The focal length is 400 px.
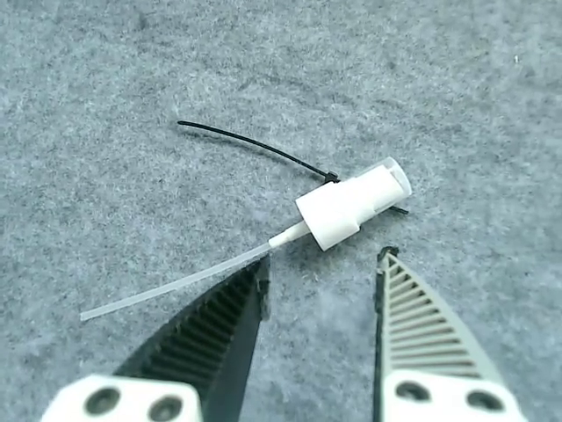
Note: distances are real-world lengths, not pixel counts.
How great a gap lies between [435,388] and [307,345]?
0.087m

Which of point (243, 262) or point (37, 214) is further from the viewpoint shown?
point (37, 214)

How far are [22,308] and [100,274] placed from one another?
4.0 cm

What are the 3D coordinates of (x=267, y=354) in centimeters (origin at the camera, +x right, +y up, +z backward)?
(-0.5, -5.7, -15.8)

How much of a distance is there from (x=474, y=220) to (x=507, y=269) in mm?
22

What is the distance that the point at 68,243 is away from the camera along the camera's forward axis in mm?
185

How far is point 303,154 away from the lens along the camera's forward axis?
6.89 inches

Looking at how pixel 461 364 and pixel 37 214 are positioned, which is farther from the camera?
pixel 37 214

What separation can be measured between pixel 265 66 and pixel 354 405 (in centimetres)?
15.0

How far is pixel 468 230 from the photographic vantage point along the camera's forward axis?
6.13 inches

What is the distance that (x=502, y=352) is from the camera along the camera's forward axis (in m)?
0.144

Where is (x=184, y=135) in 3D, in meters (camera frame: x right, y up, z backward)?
(-0.045, 0.035, -0.187)

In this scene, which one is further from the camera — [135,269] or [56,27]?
[56,27]

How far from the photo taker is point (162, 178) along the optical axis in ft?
0.605

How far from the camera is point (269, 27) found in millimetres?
192

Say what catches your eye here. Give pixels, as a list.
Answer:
- black cable tie (330,178)

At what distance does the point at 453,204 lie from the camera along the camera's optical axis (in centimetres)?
15.9

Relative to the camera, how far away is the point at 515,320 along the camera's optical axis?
0.146 metres
